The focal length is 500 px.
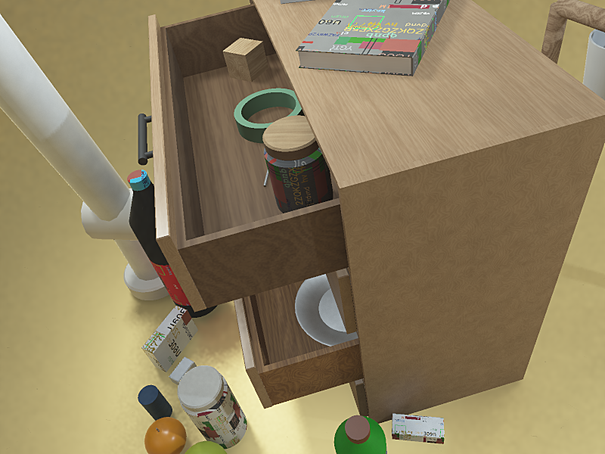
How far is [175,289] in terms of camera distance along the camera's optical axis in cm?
87.1

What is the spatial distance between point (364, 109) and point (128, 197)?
514 millimetres

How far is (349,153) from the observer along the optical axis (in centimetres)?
43.6

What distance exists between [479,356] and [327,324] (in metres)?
0.211

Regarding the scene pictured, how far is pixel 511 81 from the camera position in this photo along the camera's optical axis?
475 mm

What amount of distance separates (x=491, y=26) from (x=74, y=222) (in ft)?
3.283

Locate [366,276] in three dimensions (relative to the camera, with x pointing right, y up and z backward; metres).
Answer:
(0.063, -0.049, -0.494)

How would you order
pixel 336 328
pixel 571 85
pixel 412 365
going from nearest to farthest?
1. pixel 571 85
2. pixel 412 365
3. pixel 336 328

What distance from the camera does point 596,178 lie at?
1.022m

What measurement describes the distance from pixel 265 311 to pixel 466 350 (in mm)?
294

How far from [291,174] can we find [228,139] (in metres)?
0.213

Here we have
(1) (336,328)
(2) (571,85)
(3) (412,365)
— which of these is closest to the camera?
(2) (571,85)

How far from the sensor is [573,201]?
1.606ft

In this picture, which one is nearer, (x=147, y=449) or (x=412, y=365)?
(x=412, y=365)

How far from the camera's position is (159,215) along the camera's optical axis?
1.418 feet

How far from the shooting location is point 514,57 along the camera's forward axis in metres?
0.503

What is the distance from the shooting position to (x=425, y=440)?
712 mm

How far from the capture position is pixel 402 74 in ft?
1.675

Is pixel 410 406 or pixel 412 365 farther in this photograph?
pixel 410 406

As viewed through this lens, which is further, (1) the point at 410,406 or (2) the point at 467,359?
(1) the point at 410,406

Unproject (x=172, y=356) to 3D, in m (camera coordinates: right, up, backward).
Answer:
(-0.226, -0.223, -0.862)

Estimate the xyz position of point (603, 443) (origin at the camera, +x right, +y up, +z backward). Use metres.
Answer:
(0.411, -0.296, -0.680)

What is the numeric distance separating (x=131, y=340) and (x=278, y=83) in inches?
21.04
